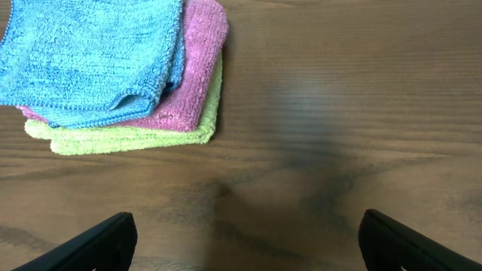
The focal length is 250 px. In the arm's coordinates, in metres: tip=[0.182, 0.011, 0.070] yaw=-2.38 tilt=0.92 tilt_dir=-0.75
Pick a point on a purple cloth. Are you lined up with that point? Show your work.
Purple cloth: at (175, 117)
Spot straight below the gripper: (250, 238)
Gap right in the picture: about -0.050 m
Gap up in the picture: about 0.075 m
Picture right, in the arm's axes = (cos(yaw), sin(yaw)) = (cos(-2.38), sin(-2.38)) = (-0.724, -0.690)
Picture up, in the arm's axes = (-sin(yaw), cos(yaw)) = (0.690, -0.724)
Move = gap right * picture right + gap up * picture up = -0.050 * (-0.724, -0.690) + 0.075 * (0.690, -0.724) = (0.088, -0.020) m
Goal = tip + move = (0.182, 0.011) + (0.088, -0.020) = (0.270, -0.009) m
Length of the move = sqrt(0.088^2 + (-0.020)^2) = 0.090 m
Lined up (within 0.02 m)? 0.090 >= 0.02, so no
